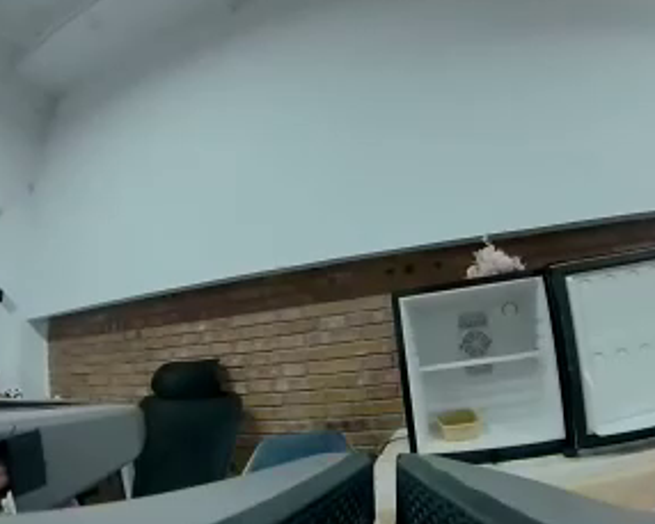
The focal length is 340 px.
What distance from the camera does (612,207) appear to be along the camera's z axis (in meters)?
1.008

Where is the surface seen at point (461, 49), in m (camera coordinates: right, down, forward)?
(0.555, -0.950, 1.330)

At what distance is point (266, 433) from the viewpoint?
143.0 centimetres

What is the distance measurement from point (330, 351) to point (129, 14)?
2479 millimetres

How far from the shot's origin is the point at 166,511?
6.4 centimetres

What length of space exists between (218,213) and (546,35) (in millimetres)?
1672

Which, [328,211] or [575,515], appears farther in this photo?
[328,211]

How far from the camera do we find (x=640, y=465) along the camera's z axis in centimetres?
49.9

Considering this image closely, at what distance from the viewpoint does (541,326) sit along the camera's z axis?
803mm

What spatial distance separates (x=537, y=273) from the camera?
0.791m

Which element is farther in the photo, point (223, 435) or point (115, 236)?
point (115, 236)

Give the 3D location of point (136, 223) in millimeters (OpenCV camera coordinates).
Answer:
(-997, -209, 1741)

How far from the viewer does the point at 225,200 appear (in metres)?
1.559

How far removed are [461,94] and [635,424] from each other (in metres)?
1.308

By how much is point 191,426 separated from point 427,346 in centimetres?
99.9

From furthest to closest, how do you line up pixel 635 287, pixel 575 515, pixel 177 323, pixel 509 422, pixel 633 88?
pixel 177 323, pixel 633 88, pixel 509 422, pixel 635 287, pixel 575 515

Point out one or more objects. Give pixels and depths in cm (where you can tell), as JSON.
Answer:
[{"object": "open fridge", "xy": [488, 367]}, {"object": "yellow container", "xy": [454, 424], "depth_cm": 89.3}]

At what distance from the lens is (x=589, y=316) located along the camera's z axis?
2.205 ft
